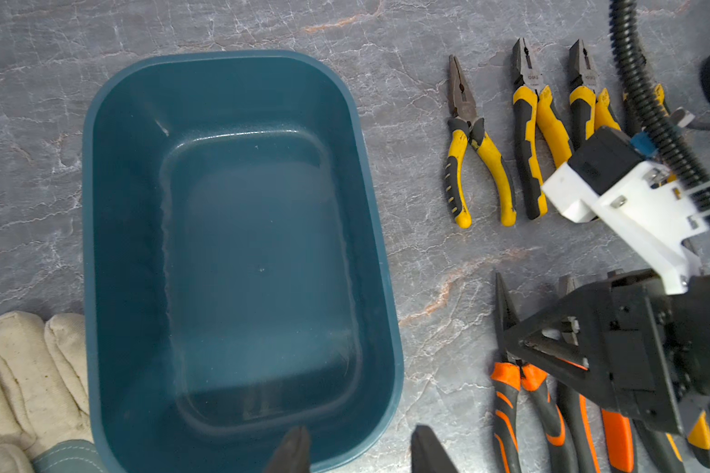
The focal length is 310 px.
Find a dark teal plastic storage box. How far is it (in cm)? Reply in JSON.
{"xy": [244, 341], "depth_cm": 22.8}
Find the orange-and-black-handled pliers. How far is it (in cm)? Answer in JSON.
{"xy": [515, 373], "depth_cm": 23.8}
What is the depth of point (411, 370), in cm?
24.5
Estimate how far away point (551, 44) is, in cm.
32.2
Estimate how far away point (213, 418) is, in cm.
21.5
